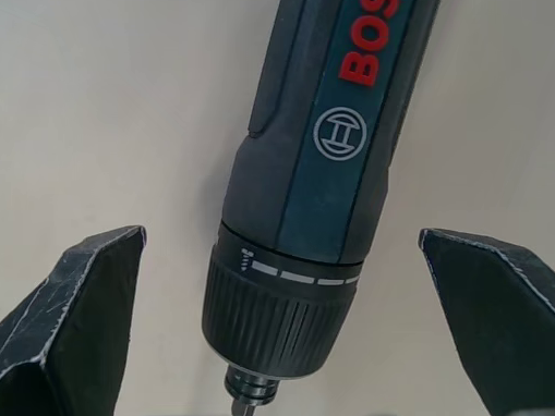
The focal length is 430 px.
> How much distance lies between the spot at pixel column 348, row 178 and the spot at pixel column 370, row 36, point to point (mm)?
The distance is about 31 mm.
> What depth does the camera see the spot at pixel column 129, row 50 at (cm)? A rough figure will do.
Roughly 12 cm from the viewpoint.
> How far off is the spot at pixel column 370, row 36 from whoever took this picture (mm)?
The spot at pixel column 370, row 36 sits about 90 mm away.
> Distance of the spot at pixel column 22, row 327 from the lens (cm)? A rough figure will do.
About 6 cm.
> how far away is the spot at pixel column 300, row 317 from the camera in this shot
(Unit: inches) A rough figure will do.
I'd estimate 4 in.
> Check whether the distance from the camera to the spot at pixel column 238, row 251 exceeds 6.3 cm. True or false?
True
